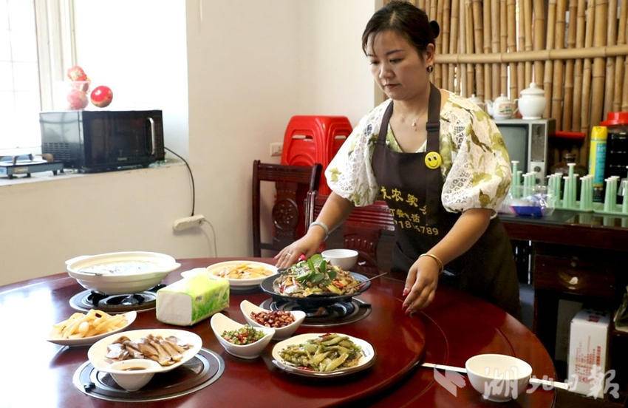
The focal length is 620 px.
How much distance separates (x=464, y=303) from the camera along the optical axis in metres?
1.68

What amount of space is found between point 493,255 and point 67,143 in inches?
80.0

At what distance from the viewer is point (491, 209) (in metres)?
1.69

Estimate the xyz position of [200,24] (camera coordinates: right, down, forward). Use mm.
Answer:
(-609, -966, 3326)

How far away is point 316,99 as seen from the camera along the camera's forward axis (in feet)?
13.2

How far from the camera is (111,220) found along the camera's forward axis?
2955 millimetres

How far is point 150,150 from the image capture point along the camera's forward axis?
3150 millimetres

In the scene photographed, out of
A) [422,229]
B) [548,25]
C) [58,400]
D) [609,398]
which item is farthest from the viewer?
[548,25]

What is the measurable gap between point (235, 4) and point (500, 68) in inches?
60.8

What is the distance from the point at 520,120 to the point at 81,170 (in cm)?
213

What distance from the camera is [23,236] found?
258 centimetres

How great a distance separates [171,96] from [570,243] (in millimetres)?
2122

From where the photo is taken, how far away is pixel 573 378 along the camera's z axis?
104 inches

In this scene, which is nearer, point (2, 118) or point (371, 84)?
point (2, 118)

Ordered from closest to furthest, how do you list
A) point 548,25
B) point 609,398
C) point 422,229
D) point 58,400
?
point 58,400
point 422,229
point 609,398
point 548,25

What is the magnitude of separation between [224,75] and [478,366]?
2680 millimetres

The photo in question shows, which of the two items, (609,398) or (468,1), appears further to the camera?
(468,1)

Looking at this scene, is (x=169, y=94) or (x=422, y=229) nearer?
(x=422, y=229)

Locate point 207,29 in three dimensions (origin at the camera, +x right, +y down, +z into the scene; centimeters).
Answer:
(-58, -95, 337)

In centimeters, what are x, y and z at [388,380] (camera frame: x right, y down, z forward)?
(14, 33, 115)

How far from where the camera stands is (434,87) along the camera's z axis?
1853 millimetres

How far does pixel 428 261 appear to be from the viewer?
1.51 m

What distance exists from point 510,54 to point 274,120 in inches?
57.3
